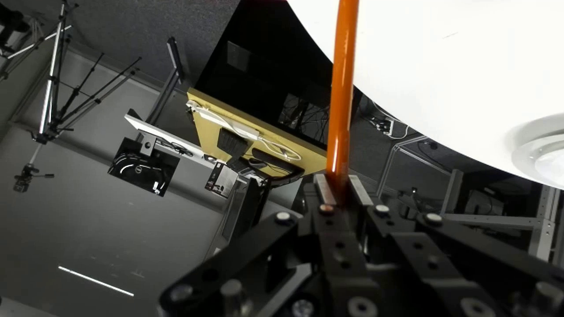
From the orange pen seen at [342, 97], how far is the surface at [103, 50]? 3.83 m
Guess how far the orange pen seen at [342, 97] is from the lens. 0.15 m
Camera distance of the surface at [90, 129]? 3.52 m
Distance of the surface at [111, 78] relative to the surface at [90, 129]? 0.64 m
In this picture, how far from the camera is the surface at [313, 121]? 2.39 m
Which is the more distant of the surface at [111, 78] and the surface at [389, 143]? the surface at [111, 78]
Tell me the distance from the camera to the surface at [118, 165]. 2.45 m
